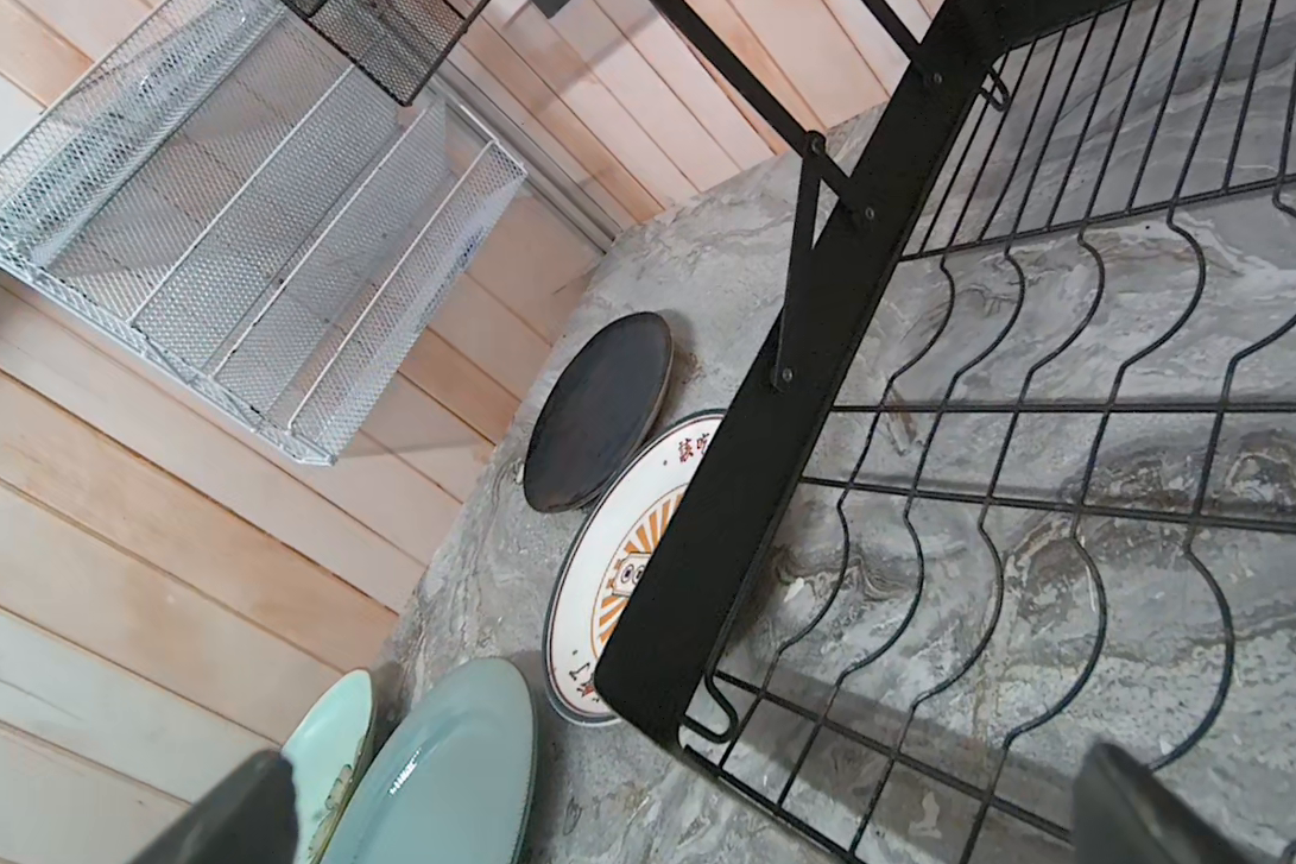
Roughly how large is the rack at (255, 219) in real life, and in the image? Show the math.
Actual size ≈ 28.7 cm
Edges: (128, 348), (379, 88)
Size in the image = sqrt((379 - 128)^2 + (348 - 88)^2) = 361 px
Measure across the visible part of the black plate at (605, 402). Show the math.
Actual size ≈ 17.0 cm
Edges: (535, 507), (662, 318)
Size in the image = sqrt((662 - 535)^2 + (507 - 318)^2) = 228 px
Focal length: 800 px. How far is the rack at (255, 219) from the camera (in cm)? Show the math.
Depth = focal length * actual size / size in the image = 800 * 28.7 / 361 = 63.6 cm
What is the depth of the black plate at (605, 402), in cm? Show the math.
Depth = focal length * actual size / size in the image = 800 * 17.0 / 228 = 59.6 cm
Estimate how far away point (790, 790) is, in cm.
31.1
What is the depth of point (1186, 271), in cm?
31.2
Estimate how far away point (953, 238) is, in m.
0.409
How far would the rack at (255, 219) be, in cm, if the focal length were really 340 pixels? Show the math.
Depth = focal length * actual size / size in the image = 340 * 28.7 / 361 = 27.0 cm
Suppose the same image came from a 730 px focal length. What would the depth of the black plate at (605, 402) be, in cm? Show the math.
Depth = focal length * actual size / size in the image = 730 * 17.0 / 228 = 54.4 cm
